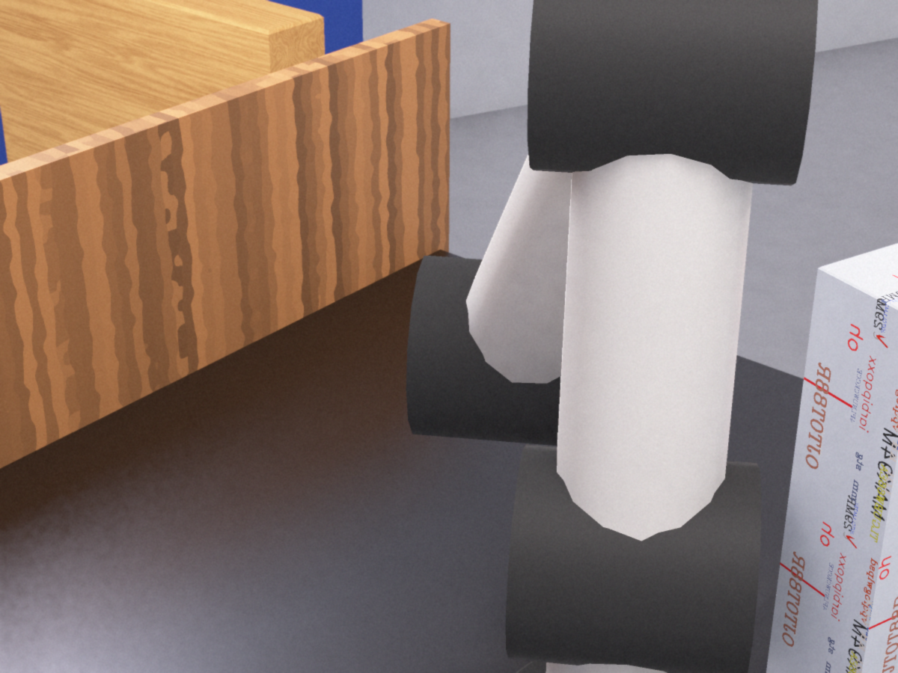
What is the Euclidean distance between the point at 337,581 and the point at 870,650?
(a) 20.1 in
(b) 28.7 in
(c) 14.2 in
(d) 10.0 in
(c)
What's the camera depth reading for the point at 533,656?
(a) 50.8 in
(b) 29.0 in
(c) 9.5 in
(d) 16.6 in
(b)
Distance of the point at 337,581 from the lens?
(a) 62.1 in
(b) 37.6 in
(b)
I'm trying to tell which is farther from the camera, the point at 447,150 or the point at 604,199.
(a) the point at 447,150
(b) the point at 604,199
(a)
